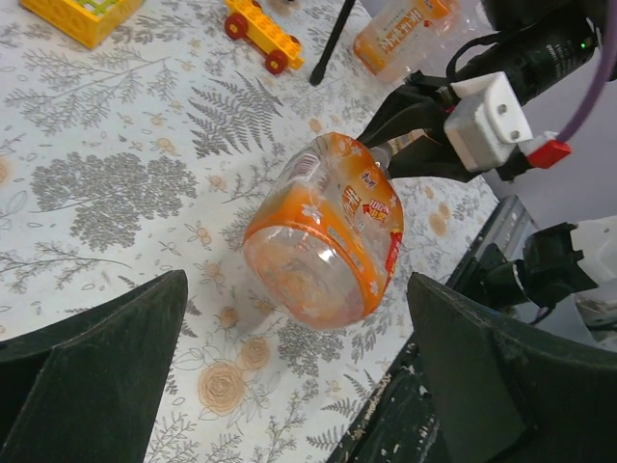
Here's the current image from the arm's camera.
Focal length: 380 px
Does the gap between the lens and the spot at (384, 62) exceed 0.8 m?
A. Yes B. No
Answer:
B. No
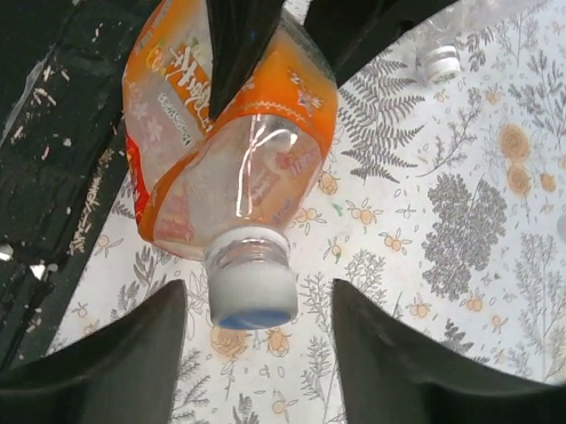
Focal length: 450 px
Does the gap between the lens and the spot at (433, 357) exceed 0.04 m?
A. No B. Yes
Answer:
B. Yes
